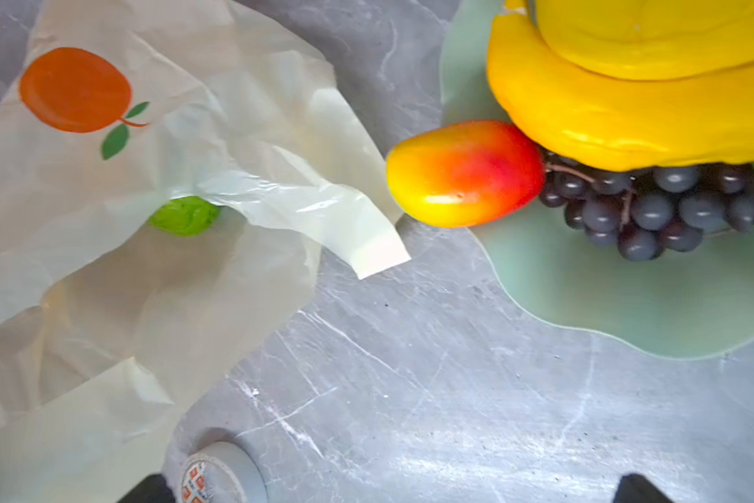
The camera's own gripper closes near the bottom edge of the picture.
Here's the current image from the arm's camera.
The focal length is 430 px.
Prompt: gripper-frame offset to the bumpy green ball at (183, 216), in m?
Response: Move 0.190 meters left, 0.054 meters down and 0.284 meters forward.

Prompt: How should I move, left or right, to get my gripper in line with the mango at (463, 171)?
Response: For the mango at (463, 171), it's right.

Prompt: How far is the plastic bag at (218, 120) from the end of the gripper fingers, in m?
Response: Roughly 0.251 meters.

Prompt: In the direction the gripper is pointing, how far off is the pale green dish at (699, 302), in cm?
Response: It's 12.3 centimeters.

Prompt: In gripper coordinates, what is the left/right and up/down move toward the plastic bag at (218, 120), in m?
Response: Aligning the claw with the plastic bag at (218, 120) in gripper coordinates takes 0.119 meters left and 0.035 meters up.

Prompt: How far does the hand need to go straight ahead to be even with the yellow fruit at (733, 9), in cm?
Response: 9.6 centimeters along the approach axis.

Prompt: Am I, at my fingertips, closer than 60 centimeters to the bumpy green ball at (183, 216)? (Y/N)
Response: Y.

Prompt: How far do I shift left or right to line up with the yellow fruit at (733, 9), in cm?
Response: Around 10.6 centimeters right.

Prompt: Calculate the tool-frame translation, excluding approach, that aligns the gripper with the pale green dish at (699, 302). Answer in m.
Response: In the tool frame, pointing the fingers straight at the pale green dish at (699, 302) calls for a shift of 0.148 meters right and 0.030 meters down.

